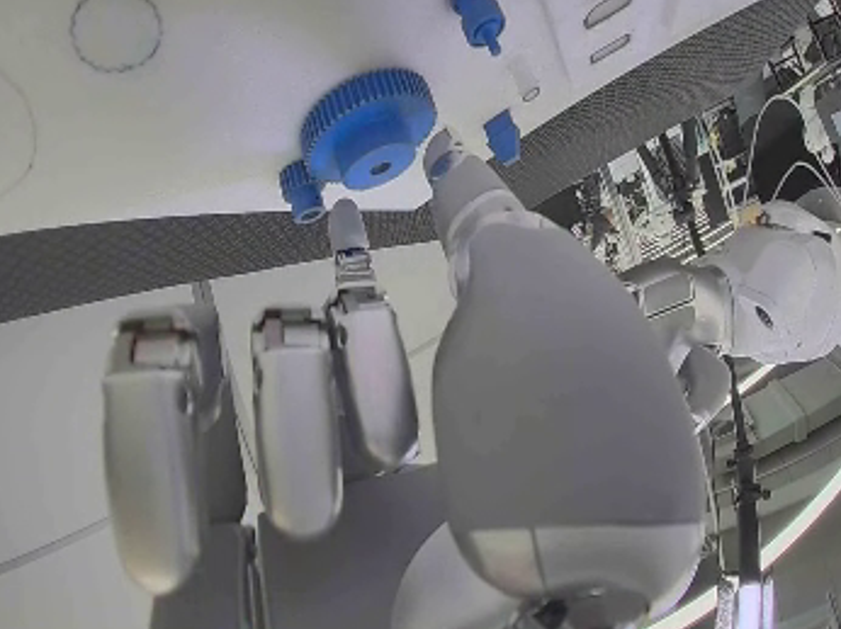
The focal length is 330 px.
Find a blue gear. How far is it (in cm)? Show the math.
Location: (365, 129)
Edges: (304, 162), (432, 98)
Size in the image = sqrt((432 - 304)^2 + (162 - 98)^2) = 143 px
True size: about 5.8 cm
Depth = focal length * true size / size in the image = 330 * 5.8 / 143 = 13.4 cm
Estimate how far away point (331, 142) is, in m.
0.126
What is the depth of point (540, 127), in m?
0.259
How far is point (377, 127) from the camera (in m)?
0.129
